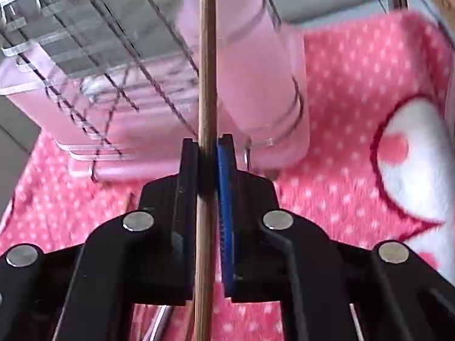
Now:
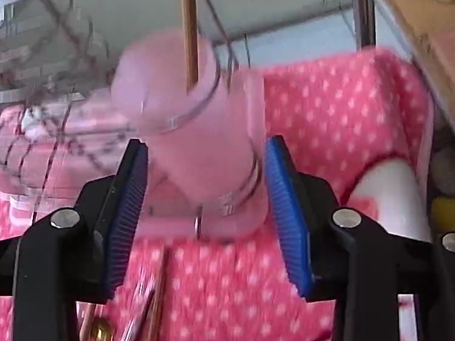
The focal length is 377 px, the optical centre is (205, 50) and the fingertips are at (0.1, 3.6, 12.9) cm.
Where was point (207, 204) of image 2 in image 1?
[255, 133]
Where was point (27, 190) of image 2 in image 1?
[90, 133]
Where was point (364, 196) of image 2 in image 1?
[396, 131]
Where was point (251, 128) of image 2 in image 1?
[293, 74]
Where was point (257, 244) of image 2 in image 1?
[300, 179]
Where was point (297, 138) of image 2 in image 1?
[334, 85]
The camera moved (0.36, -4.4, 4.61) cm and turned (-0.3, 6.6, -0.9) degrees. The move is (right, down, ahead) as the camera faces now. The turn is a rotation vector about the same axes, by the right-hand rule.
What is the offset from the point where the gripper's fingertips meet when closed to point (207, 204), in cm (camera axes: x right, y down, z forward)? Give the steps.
Same point in image 1: (255, 133)
Lens distortion: too large to triangulate
Depth ≈ 26.0 cm
Right of the camera ≈ 0.2 cm
Down from the camera ≈ 11.2 cm
From the fingertips = (right, down, depth) - fingertips = (0.2, 11.2, 26.0) - (0.1, 3.6, 12.9) = (0.1, 7.6, 13.1) cm
Between the fingers? no
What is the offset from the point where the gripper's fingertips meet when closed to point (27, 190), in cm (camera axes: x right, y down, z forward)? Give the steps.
Same point in image 1: (90, 133)
Lens distortion: too large to triangulate
Depth ≈ 30.7 cm
Right of the camera ≈ -16.6 cm
Down from the camera ≈ 13.0 cm
From the fingertips = (right, down, depth) - fingertips = (-16.6, 13.0, 30.7) - (0.1, 3.6, 12.9) = (-16.7, 9.4, 17.8) cm
Between the fingers? no
